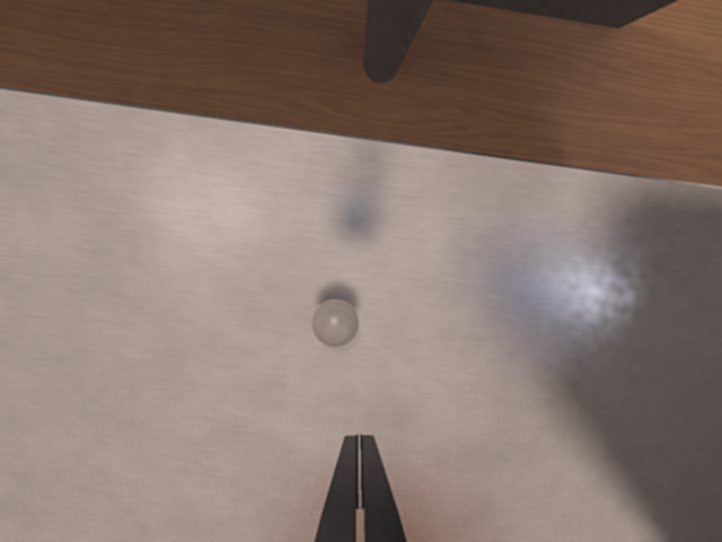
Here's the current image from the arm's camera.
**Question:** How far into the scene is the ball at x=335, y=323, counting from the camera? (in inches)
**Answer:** 10.8 inches

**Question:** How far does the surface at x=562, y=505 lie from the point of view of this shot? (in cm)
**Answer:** 41.1 centimetres

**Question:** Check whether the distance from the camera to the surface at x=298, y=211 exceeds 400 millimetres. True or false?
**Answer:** False

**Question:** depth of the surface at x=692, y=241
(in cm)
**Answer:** 29.5 centimetres

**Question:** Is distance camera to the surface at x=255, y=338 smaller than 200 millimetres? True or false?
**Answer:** False

